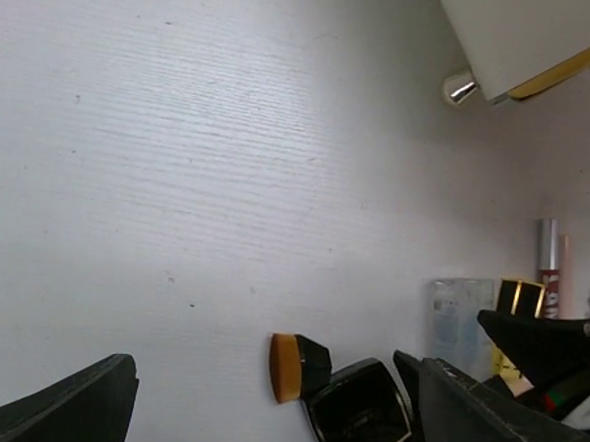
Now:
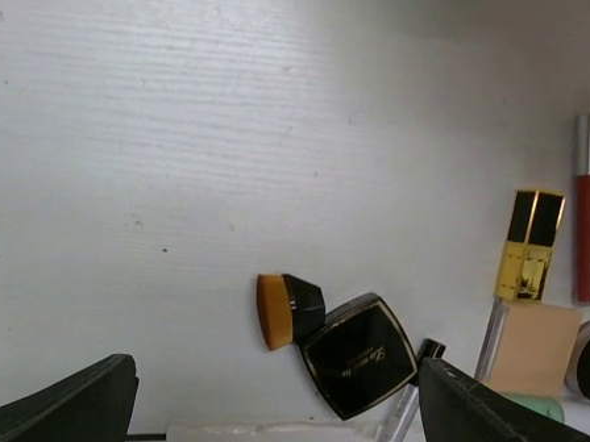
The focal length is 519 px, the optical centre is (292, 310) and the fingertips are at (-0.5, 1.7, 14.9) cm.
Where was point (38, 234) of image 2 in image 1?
[82, 283]
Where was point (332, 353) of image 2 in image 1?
[335, 410]
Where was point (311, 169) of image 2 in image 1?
[326, 244]
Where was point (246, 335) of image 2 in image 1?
[257, 388]
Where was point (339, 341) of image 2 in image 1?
[341, 400]
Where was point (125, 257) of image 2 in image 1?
[156, 309]
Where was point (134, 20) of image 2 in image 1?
[188, 110]
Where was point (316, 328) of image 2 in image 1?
[322, 386]
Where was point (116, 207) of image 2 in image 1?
[153, 264]
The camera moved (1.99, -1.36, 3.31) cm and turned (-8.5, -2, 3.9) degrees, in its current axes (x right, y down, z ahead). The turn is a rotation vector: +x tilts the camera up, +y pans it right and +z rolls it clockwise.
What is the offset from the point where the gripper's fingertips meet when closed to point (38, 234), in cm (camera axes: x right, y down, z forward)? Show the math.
Same point in image 1: (82, 283)
Lens distortion: small
Corrected for the turn = (82, 283) rotated by (8.5, 2, -3.9) degrees = (96, 220)
Shift in x = 96 - 38 = 58 px
Pixels from centre = 96 - 292 = -196 px
Depth = (focal length * move right - pixels from centre * move ahead) / shift = (519 * 1.99 - (-196) * 3.31) / 58 = (1032.81 - (-648.76)) / 58 = 1681.57 / 58 = 29.0 cm
Right of the camera = (x - centre x) * depth / focal length = (38 - 292) * 29.0 / 519 = -14.2 cm
Down from the camera = (y - centre y) * depth / focal length = (234 - 310) * 29.0 / 519 = -4.2 cm
Offset = (right, down, depth) - fingertips = (-14.2, -4.2, 29.0) - (-0.5, 1.7, 14.9) = (-13.7, -5.9, 14.1) cm
Would closing now pinch that exact spot? no
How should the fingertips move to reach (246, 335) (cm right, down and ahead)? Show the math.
Same point in image 1: (257, 388)
Lens distortion: small
Corrected for the turn = (257, 388) rotated by (8.5, 2, -3.9) degrees = (278, 312)
Shift in x = 278 - 246 = 32 px
Pixels from centre = 278 - 292 = -14 px
Depth = (focal length * move right - pixels from centre * move ahead) / shift = (519 * 1.99 - (-14) * 3.31) / 32 = (1032.81 - (-46.34)) / 32 = 1079.15 / 32 = 33.7 cm
Right of the camera = (x - centre x) * depth / focal length = (246 - 292) * 33.7 / 519 = -3.0 cm
Down from the camera = (y - centre y) * depth / focal length = (335 - 310) * 33.7 / 519 = 1.6 cm
Offset = (right, down, depth) - fingertips = (-3.0, 1.6, 33.7) - (-0.5, 1.7, 14.9) = (-2.5, -0.1, 18.8) cm
Would closing now pinch that exact spot? no
